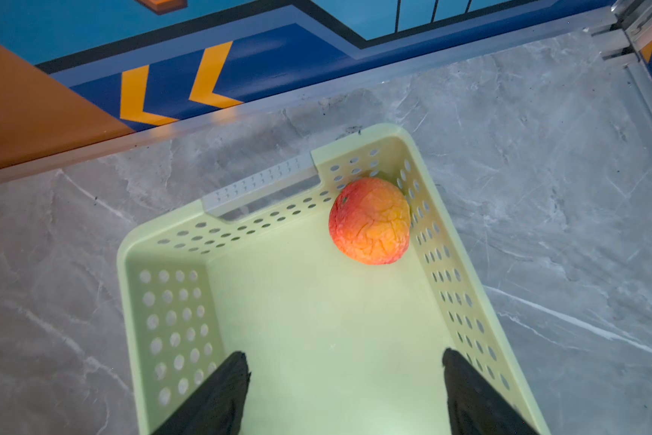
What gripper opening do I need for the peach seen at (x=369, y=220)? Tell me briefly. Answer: roughly 0.063 m
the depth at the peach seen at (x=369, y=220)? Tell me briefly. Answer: Looks like 0.179 m.
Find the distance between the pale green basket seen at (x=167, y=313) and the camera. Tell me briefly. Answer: 0.186 m from the camera.
